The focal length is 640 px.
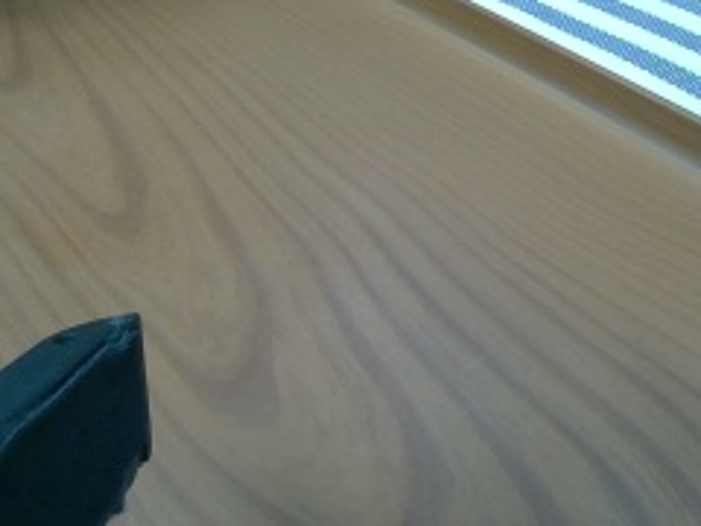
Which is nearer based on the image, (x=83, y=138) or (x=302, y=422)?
(x=302, y=422)

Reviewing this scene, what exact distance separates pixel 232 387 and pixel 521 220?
90 mm

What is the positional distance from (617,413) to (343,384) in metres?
0.063

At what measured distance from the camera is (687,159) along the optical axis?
18.4cm

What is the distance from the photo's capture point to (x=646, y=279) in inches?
6.27

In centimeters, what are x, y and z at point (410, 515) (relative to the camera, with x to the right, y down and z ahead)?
(1.2, 5.2, 12.8)

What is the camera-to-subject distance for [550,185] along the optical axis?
0.605ft

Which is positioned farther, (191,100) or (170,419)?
(191,100)

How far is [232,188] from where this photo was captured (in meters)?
0.198

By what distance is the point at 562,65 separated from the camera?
0.693 feet

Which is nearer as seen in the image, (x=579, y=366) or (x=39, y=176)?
(x=579, y=366)

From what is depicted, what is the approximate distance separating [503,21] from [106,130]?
5.66 inches

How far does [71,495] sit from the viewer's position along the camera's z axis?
0.067 m

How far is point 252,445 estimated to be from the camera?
142 millimetres

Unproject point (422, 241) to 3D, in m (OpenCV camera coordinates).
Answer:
(0.020, -0.006, 0.176)

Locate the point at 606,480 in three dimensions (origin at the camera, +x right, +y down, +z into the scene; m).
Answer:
(0.053, 0.045, 0.128)

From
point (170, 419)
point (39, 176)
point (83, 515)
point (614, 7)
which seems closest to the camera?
point (83, 515)

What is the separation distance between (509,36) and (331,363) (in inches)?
5.53

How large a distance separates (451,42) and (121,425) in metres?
0.201

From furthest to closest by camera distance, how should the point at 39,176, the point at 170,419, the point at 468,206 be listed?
the point at 39,176 > the point at 468,206 > the point at 170,419

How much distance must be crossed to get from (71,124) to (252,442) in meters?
0.144

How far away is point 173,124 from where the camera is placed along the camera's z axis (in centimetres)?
22.2

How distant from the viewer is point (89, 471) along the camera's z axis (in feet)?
0.229
